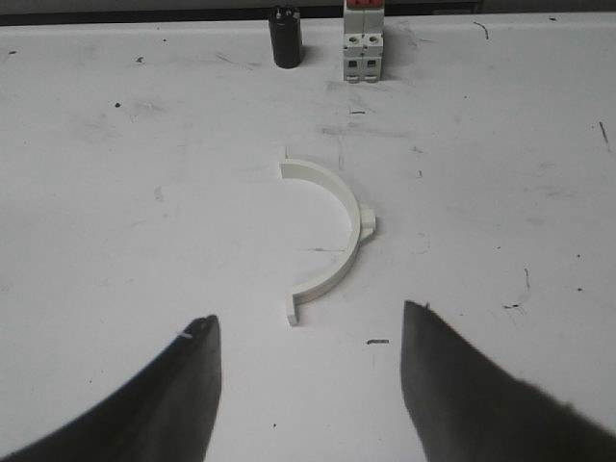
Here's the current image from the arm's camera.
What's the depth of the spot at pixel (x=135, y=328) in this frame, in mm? 349 mm
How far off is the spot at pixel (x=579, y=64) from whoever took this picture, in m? 0.447 m
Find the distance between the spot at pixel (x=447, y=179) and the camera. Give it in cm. 39.4 cm
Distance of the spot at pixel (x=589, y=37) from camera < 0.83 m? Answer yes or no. Yes
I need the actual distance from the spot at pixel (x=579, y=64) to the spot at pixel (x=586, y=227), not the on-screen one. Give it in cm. 17.9 cm
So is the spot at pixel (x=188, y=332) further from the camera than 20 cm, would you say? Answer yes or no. No
